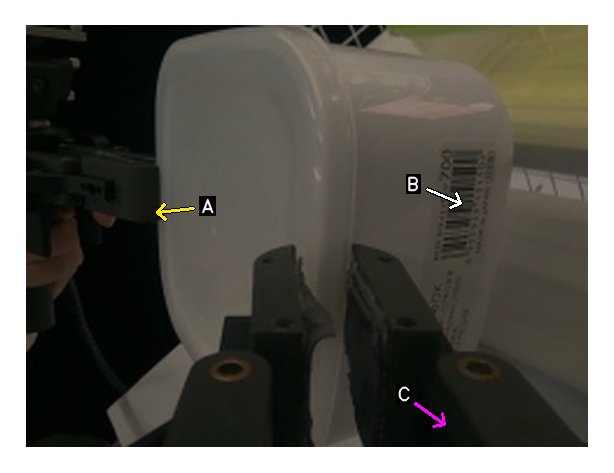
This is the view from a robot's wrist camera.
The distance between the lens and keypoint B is 5.6 inches.
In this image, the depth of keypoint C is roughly 2.6 inches.
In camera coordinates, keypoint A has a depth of 8.3 inches.
